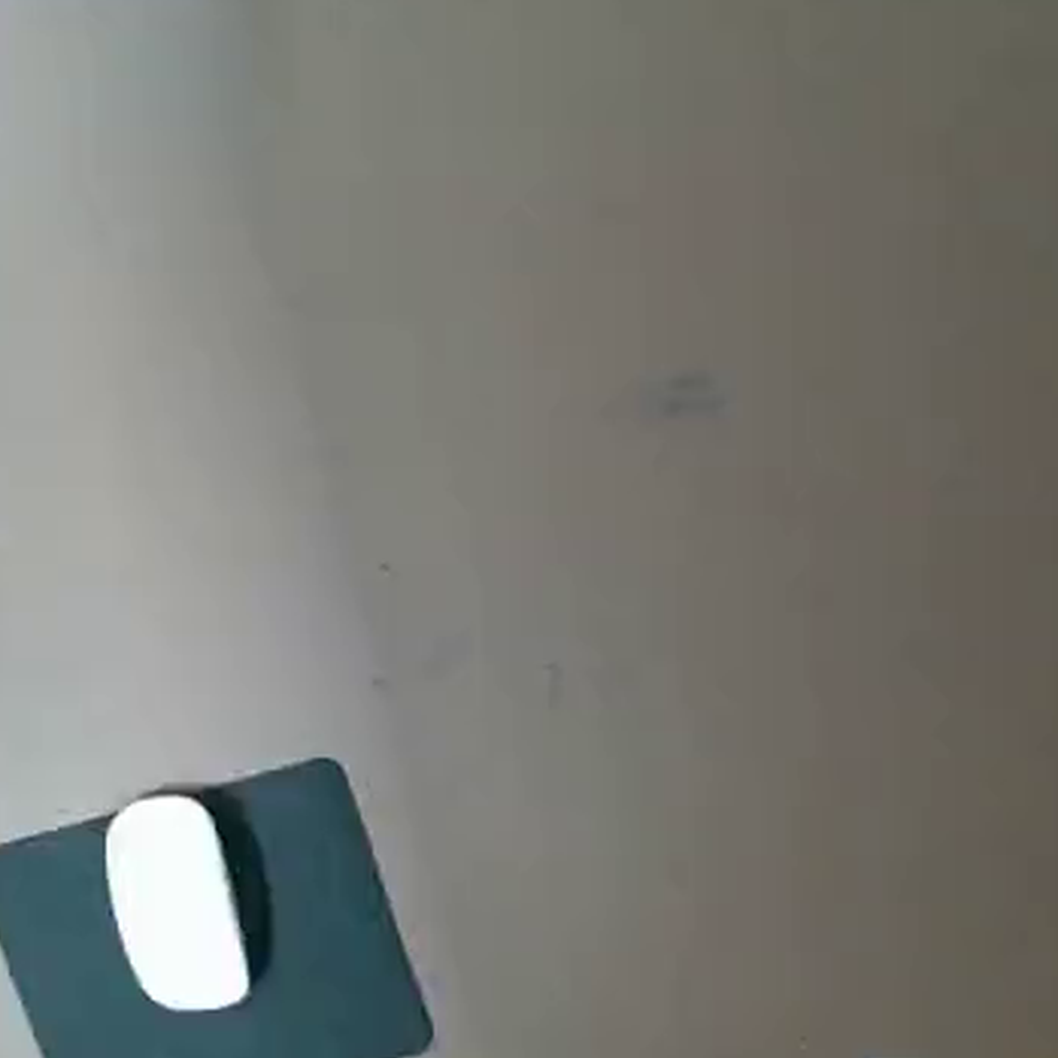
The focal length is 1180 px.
From end to end, how long is the white mouse at (171, 880)?
about 4.3 in

